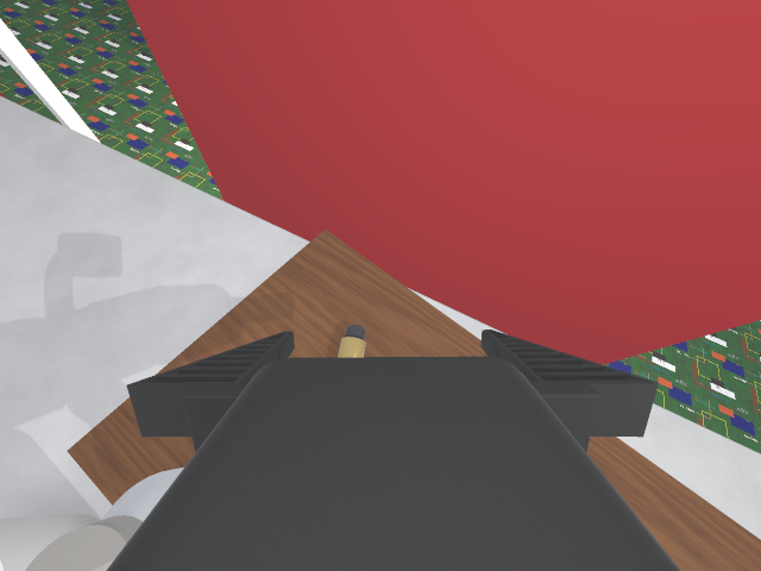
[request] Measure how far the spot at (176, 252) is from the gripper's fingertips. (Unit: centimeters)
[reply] roughly 28.5 centimeters
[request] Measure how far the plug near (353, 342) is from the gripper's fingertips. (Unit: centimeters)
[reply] roughly 13.8 centimeters
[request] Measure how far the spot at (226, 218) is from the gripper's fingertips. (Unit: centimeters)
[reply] roughly 29.0 centimeters
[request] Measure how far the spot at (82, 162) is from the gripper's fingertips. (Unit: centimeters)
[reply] roughly 44.9 centimeters
